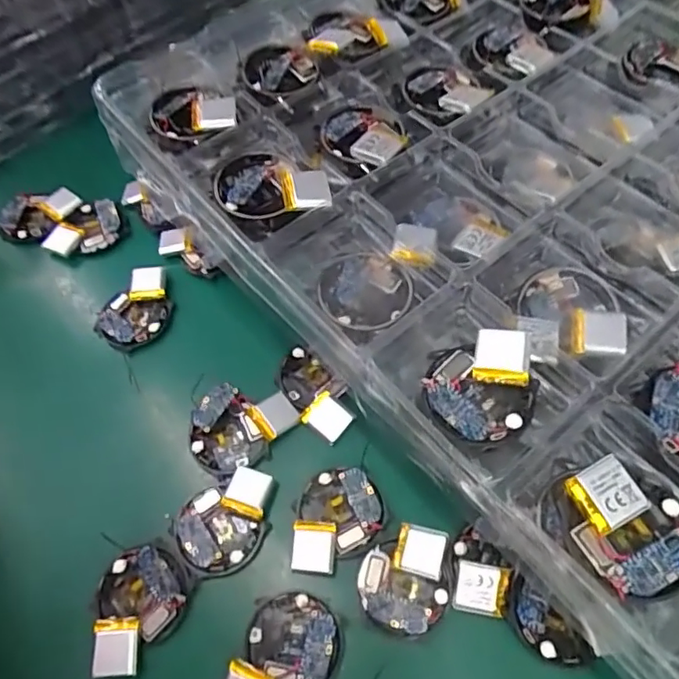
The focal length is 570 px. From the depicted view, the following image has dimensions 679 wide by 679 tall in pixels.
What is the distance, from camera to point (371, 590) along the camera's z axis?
25.9 centimetres

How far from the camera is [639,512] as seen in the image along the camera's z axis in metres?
0.20

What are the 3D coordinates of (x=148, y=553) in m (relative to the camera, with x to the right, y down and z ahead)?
(-0.091, 0.102, 0.270)

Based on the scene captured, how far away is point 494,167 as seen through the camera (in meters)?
0.31

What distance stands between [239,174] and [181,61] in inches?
4.00

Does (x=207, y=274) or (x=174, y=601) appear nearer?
(x=174, y=601)

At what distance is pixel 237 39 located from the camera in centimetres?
36.7

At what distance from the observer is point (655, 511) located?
0.660ft

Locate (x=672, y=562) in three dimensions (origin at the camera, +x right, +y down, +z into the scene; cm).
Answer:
(11.1, 7.5, 19.0)

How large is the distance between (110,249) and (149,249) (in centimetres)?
2.7

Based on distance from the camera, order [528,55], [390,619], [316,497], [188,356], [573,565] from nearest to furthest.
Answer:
[573,565] → [390,619] → [316,497] → [528,55] → [188,356]

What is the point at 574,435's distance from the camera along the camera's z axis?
227 mm

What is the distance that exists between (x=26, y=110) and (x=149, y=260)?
7.36 inches

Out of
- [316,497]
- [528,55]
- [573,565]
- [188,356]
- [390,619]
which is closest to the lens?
[573,565]

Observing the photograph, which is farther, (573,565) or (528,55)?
(528,55)

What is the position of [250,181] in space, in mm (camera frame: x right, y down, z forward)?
(-45, -80, 285)

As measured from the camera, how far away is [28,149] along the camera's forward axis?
46.1 cm

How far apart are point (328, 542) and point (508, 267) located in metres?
0.16

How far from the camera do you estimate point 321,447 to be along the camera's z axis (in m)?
0.30

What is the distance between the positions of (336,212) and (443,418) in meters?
0.12

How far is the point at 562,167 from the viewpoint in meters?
0.31

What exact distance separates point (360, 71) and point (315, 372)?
173 millimetres
